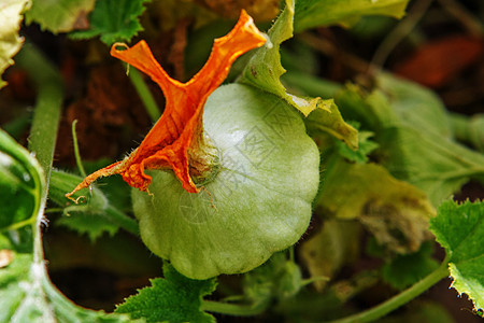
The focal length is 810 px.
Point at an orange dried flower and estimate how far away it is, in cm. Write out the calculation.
Pixel: (178, 110)
Endpoints: (70, 196), (244, 11)
Apparent size = √((244 − 70)² + (196 − 11)²) = 254 px
Physical size ≈ 10.1 cm
Distance from the camera = focal length × physical size ÷ apparent size = 810 × 10.1 ÷ 254 = 32.2 cm
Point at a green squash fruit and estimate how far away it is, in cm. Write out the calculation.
Pixel: (236, 190)
Endpoints: (175, 267), (296, 112)
Apparent size = √((296 − 175)² + (267 − 112)²) = 197 px
Physical size ≈ 8.6 cm
Distance from the camera = focal length × physical size ÷ apparent size = 810 × 8.6 ÷ 197 = 35.4 cm
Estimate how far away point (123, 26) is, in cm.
40.8
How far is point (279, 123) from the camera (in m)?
0.364
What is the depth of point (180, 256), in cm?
35.9
